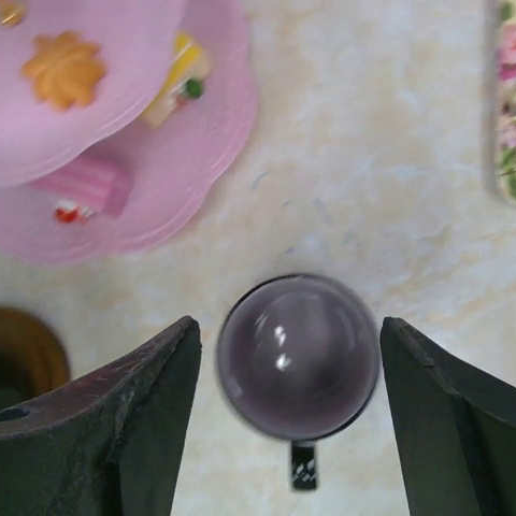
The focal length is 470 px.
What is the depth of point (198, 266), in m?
0.348
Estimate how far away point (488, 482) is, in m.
0.069
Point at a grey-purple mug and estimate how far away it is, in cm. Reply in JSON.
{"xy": [297, 344], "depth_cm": 33.0}
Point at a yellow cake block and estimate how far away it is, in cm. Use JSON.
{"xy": [189, 56], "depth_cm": 33.0}
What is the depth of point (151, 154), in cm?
35.0
